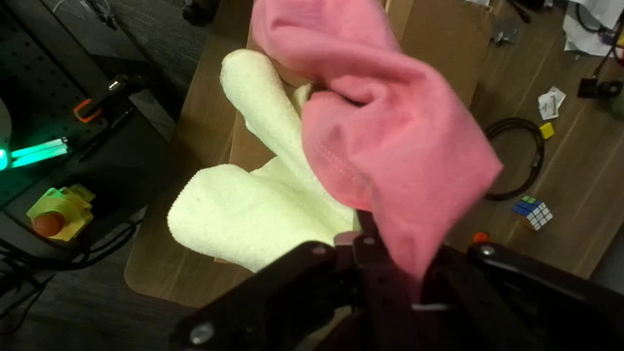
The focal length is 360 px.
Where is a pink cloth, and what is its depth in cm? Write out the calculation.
Location: (401, 156)
Opposite edges: (310, 164), (428, 65)
Size in the image = sqrt((428 - 310)**2 + (164 - 65)**2) = 154 px
Real size ~ 6.3 cm
Depth = focal length * real size / size in the image = 360 * 6.3 / 154 = 14.7 cm
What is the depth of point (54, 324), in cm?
154.2
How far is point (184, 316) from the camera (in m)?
1.634
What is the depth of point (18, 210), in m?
0.620
